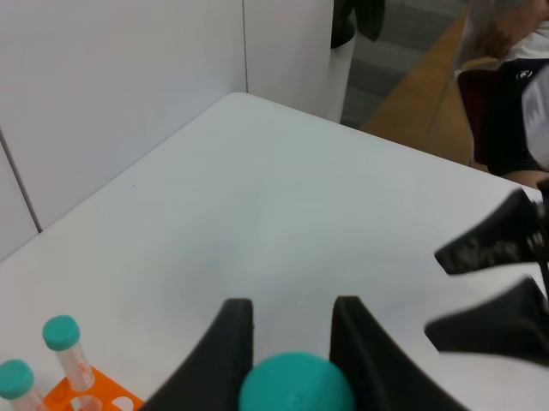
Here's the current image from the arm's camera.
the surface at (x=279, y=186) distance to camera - 23.6 inches
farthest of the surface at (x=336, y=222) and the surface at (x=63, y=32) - the surface at (x=336, y=222)
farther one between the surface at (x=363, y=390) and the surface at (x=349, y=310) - the surface at (x=349, y=310)
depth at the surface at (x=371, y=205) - 22.7 inches
